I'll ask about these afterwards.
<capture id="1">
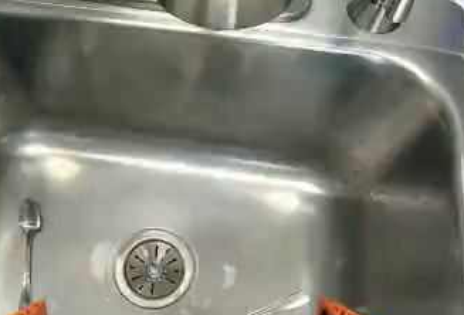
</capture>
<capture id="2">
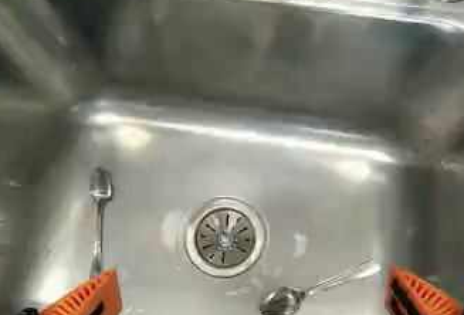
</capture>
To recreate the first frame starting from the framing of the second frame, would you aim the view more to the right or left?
Right.
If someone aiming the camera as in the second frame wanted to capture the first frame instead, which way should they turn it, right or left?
Right.
